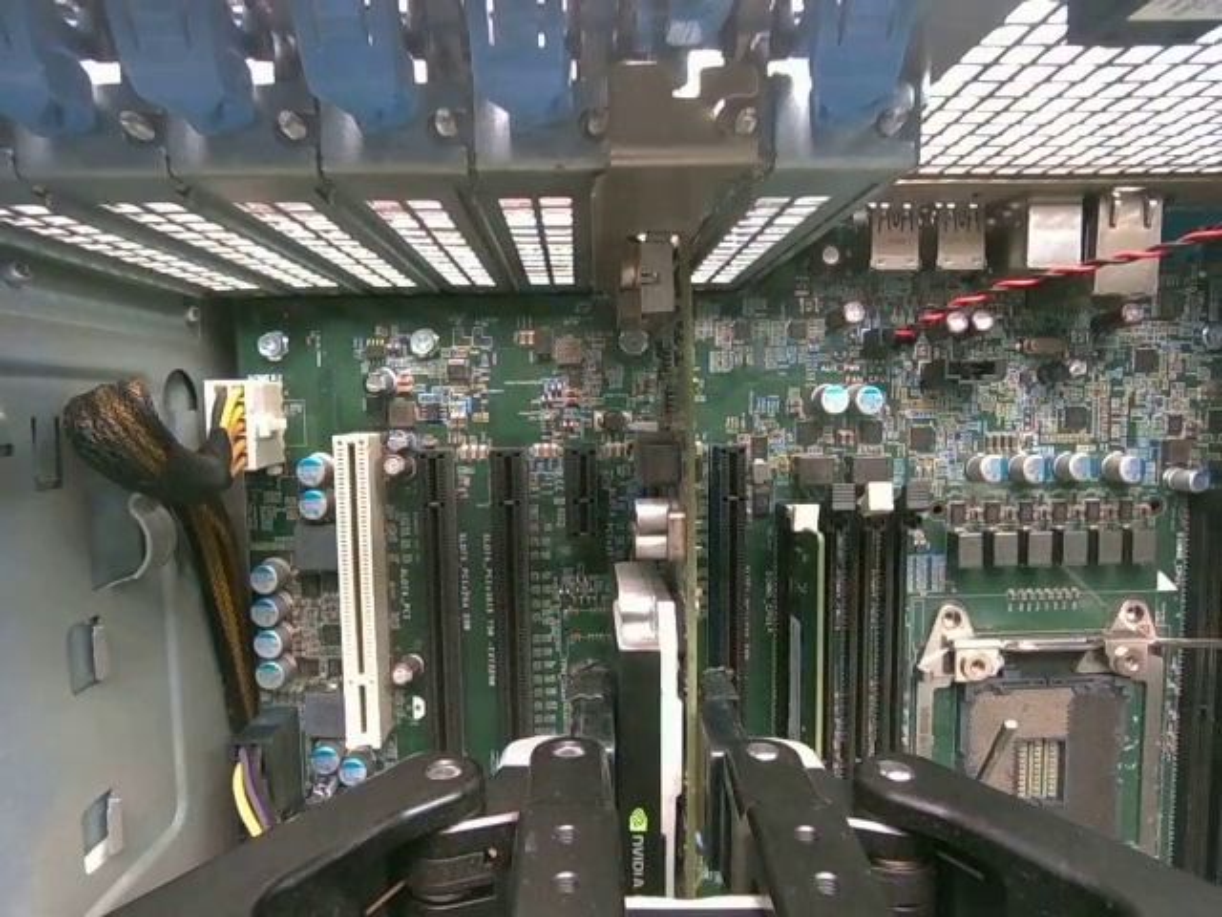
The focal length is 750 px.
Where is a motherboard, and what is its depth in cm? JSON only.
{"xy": [940, 520], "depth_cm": 21.9}
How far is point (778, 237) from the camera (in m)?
0.147
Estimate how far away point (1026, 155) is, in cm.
16.2
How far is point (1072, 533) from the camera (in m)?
0.215
